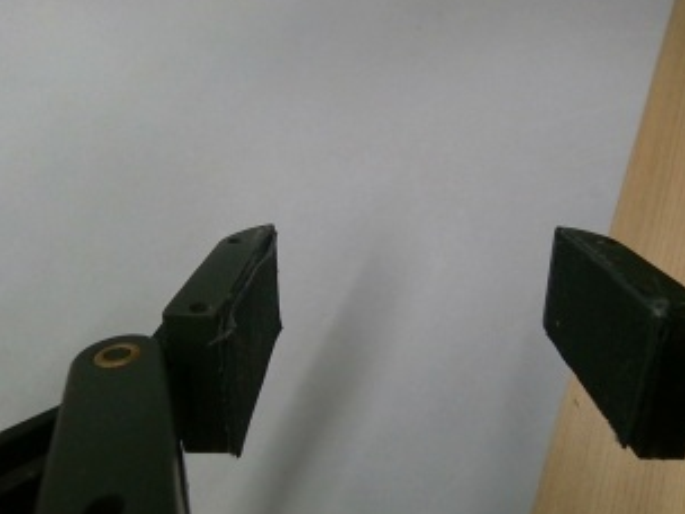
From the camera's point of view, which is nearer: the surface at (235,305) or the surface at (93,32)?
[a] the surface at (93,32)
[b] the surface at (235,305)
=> [b] the surface at (235,305)
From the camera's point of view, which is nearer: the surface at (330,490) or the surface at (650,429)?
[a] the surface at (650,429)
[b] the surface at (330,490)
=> [a] the surface at (650,429)
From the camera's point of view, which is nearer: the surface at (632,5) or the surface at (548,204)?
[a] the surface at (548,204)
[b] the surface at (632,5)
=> [a] the surface at (548,204)
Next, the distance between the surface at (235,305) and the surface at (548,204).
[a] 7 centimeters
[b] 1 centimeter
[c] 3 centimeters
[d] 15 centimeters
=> [d] 15 centimeters
